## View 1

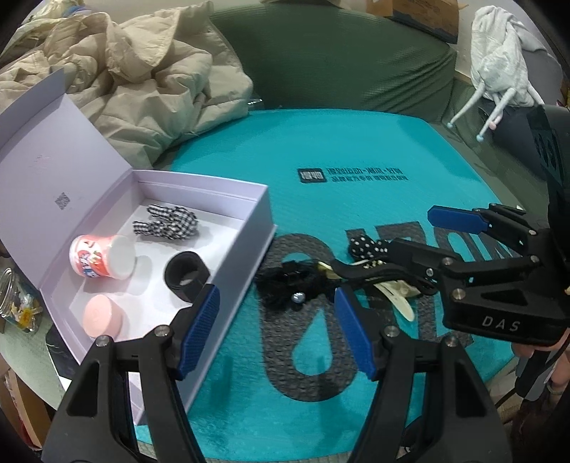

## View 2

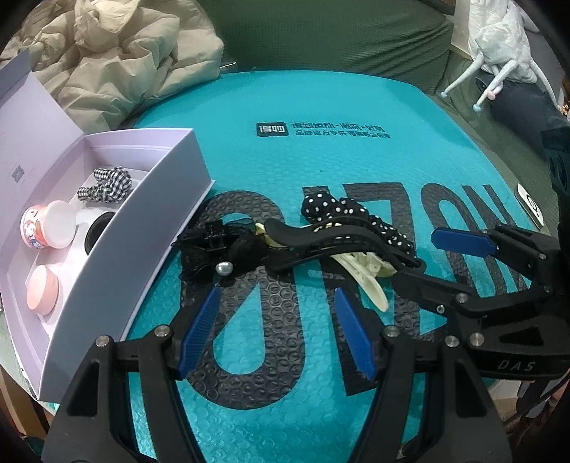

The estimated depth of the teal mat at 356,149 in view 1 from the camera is 37.1 cm.
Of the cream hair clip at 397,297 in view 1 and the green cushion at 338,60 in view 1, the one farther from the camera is the green cushion.
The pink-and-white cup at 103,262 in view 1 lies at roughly 17.1 cm from the camera.
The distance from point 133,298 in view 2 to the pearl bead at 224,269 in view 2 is 6.9 cm.
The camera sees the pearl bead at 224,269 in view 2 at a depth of 13.9 cm.
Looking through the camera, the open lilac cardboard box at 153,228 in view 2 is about 13.1 cm away.
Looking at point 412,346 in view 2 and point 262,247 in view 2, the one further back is point 262,247 in view 2.
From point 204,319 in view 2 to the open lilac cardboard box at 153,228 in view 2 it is 7.8 cm.
